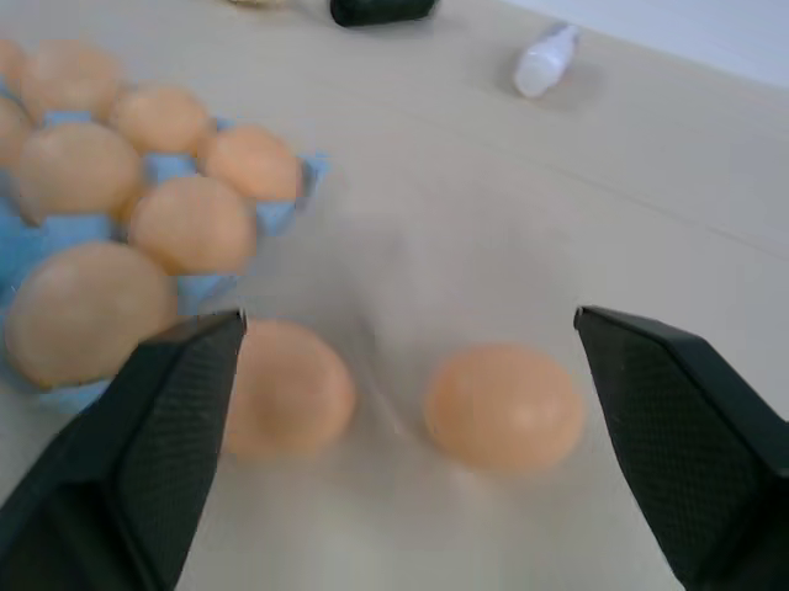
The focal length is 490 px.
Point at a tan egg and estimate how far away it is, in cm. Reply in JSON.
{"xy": [96, 298], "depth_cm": 14.0}
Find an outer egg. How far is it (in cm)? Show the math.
Position in the image: (294, 397)
Edge pixels: (282, 453), (306, 330)
Apparent span = √((306 − 282)² + (453 − 330)²) = 125 px
True span ≈ 4.0 cm
Distance from the camera = focal length × true span / apparent span = 490 × 4.0 / 125 = 15.7 cm
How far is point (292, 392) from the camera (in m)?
0.14
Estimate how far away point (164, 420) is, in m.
0.06
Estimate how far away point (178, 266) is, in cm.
16.0
